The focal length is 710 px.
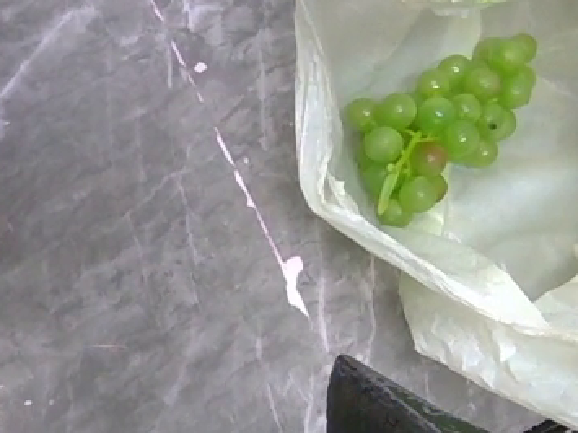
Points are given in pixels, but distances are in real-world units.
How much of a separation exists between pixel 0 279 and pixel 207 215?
114mm

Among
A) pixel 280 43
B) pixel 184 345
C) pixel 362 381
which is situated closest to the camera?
pixel 362 381

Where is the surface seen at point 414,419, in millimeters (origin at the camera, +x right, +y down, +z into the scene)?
(18, 30, 107)

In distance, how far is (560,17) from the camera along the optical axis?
46.4 cm

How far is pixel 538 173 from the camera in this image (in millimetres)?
442

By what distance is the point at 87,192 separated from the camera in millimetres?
359

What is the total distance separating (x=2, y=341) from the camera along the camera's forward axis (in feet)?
1.04

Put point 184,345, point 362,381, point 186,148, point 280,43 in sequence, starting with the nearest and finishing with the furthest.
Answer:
point 362,381
point 184,345
point 186,148
point 280,43

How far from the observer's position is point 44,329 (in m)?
0.33

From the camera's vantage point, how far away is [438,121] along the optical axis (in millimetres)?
393

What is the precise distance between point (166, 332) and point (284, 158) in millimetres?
121

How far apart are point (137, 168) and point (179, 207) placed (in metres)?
0.03

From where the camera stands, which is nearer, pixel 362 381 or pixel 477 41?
pixel 362 381

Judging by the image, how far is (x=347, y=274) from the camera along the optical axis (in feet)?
1.29

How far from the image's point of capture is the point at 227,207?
0.38 meters

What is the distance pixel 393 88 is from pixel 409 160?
0.198 ft

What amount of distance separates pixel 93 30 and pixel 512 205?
0.26m

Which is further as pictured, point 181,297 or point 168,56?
point 168,56

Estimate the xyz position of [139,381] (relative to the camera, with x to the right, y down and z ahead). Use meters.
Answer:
(-0.073, 0.081, 0.335)

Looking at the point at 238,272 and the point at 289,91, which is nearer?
the point at 238,272

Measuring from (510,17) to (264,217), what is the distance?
204 millimetres

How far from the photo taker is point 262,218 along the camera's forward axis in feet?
1.27

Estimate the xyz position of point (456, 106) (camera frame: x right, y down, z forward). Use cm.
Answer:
(8.6, -5.7, 40.5)
